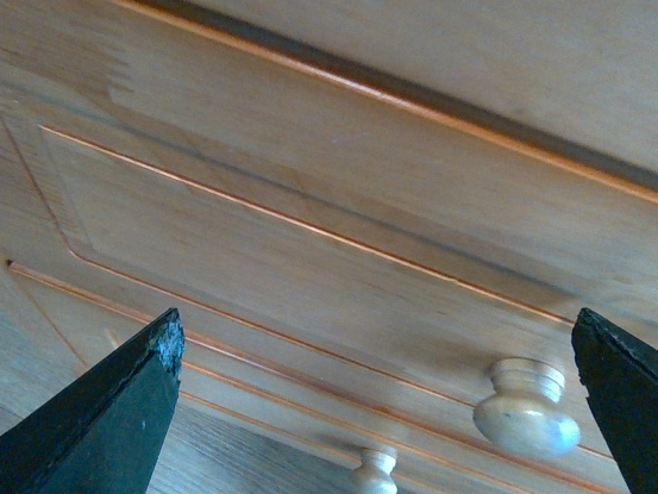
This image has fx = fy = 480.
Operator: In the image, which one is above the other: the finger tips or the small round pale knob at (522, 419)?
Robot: The finger tips.
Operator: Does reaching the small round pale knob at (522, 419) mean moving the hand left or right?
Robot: Right.
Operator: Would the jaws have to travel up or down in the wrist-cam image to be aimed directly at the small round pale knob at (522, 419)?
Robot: Down.
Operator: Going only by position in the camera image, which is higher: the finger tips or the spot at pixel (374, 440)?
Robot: The finger tips.
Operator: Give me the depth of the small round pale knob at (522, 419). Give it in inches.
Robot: Roughly 4 inches.
